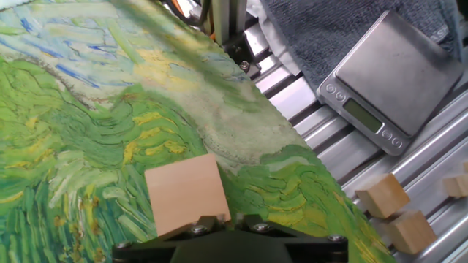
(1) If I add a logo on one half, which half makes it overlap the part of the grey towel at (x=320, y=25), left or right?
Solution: right
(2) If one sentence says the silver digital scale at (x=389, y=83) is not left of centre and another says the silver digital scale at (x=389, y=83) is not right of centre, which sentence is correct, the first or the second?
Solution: the first
